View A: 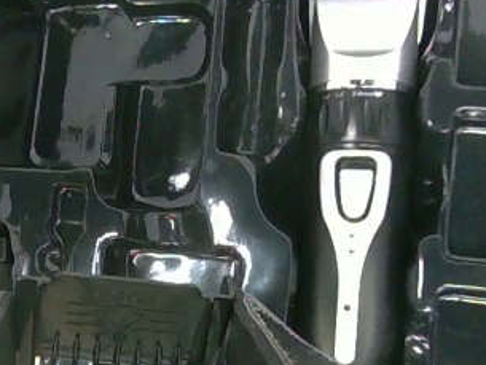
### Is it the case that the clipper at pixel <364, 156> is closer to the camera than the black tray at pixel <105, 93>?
yes

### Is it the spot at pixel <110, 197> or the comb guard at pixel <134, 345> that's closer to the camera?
comb guard at pixel <134, 345>

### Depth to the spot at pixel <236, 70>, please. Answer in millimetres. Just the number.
247

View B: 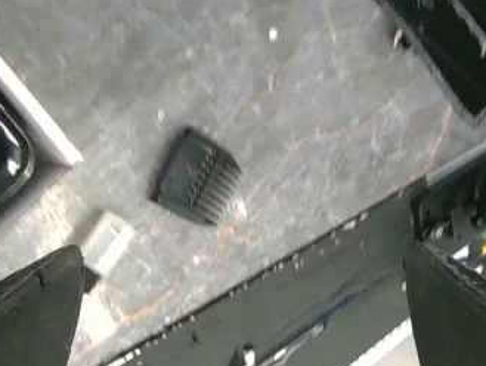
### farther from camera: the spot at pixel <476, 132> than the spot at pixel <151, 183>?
yes

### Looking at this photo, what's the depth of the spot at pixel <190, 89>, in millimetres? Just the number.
348

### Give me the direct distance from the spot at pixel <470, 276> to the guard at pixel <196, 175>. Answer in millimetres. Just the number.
245

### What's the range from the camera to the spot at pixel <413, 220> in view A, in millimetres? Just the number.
236

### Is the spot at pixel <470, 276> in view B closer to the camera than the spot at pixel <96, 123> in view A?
yes

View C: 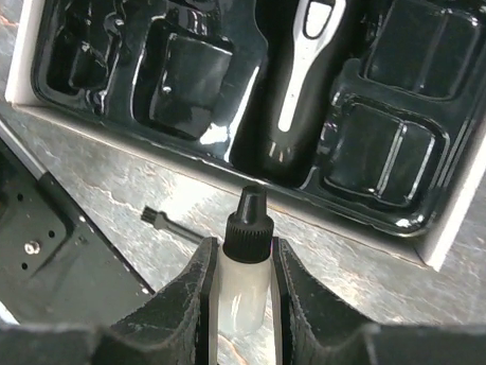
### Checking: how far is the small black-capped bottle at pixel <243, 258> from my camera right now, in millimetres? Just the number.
137

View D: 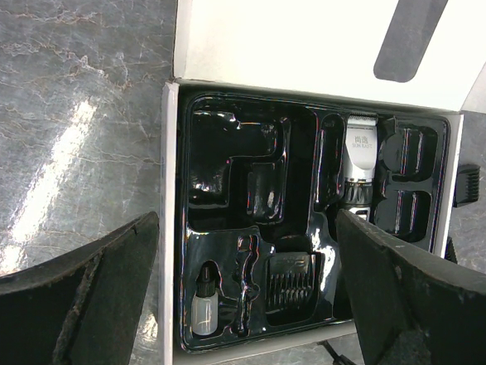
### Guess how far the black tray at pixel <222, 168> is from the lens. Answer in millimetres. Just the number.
278

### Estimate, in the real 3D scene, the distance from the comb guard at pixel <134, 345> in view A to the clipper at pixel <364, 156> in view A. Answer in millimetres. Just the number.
123

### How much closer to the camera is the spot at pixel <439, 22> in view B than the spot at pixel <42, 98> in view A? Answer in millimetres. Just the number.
82

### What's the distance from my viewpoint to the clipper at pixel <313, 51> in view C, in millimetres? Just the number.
223

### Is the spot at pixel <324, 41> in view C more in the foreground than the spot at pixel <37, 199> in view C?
yes

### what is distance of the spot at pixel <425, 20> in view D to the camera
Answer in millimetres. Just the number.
236

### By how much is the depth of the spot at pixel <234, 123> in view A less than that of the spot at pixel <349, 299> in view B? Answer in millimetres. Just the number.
211

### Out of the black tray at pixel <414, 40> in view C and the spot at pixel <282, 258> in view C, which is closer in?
spot at pixel <282, 258> in view C

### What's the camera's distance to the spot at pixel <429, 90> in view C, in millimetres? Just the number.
206

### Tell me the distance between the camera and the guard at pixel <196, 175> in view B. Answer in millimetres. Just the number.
347

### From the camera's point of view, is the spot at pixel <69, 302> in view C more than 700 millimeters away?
no

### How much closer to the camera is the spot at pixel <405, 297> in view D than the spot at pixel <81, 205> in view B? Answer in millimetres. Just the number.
235

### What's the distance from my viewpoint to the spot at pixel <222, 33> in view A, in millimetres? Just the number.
246

